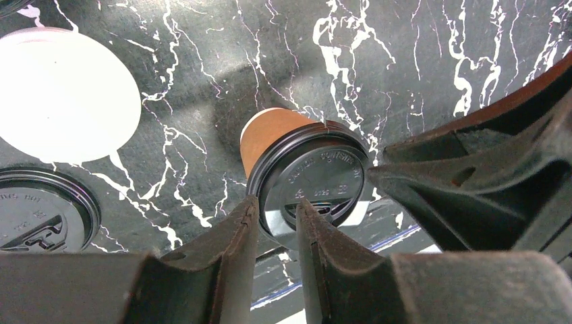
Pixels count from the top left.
Q1. tcp to the black lid at (50, 219) along the approach axis, how far
(in cm)
A1. 2.7

Q2. From fingertips to the brown paper cup at (274, 121), what's the distance? (in cm)
A2. 7.5

Q3. How far must the arm move sideways so the gripper is aligned with the black lid at (50, 219)? (in cm) Use signs: + is right.
A3. -17.3

